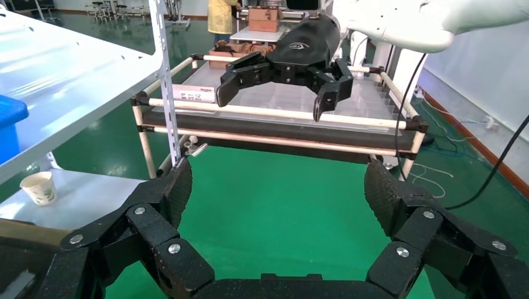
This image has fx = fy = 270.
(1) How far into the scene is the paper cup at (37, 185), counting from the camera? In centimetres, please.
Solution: It's 75.6 cm away.
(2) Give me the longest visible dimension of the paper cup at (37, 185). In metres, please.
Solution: Maybe 0.095 m.
